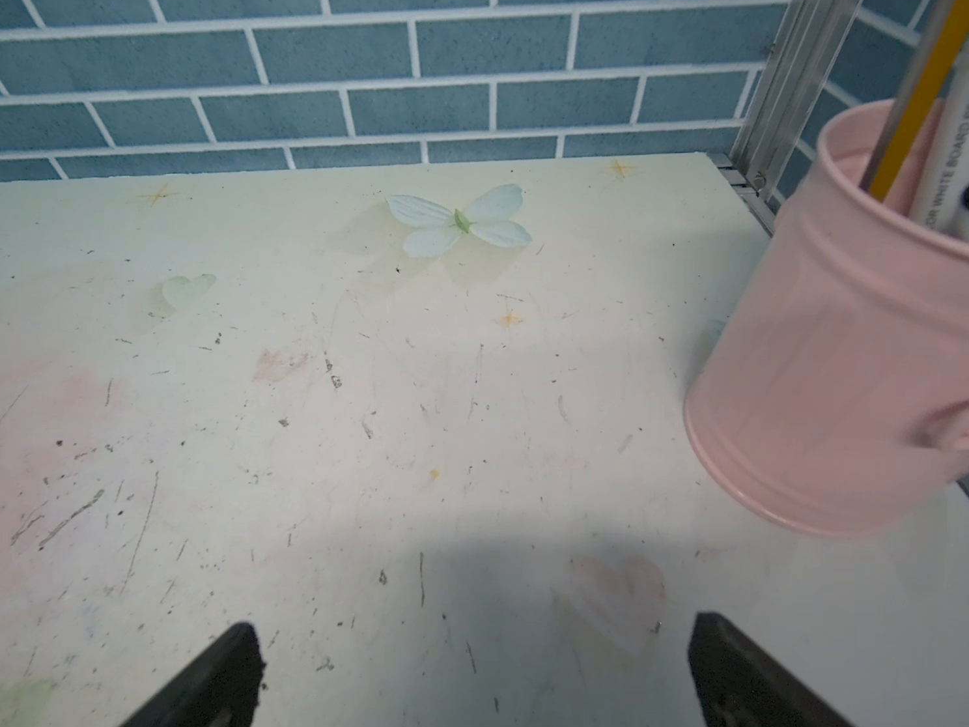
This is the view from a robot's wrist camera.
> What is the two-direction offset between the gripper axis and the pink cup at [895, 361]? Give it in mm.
In the gripper's frame, pointing the fingers straight at the pink cup at [895, 361] calls for a shift of 116mm right and 40mm up.
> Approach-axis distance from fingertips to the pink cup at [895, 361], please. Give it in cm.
Along the tool axis, the pink cup at [895, 361] sits beyond the tool tip by 4.8cm.
